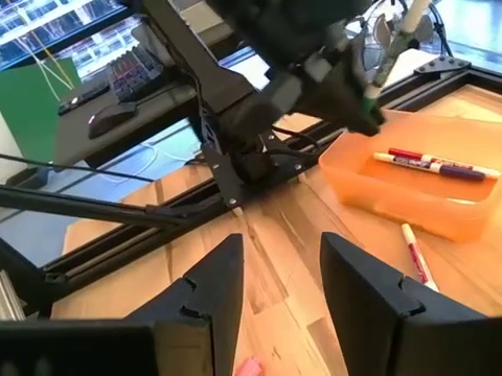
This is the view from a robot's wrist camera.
Would taping a card over the left half of the image leave the orange bin at (446,204) mostly uncovered?
A. no
B. yes

B. yes

If I pad the canvas so the orange bin at (446,204) ends up centred, which side needs the extra padding, left or right?
A. left
B. right

B. right

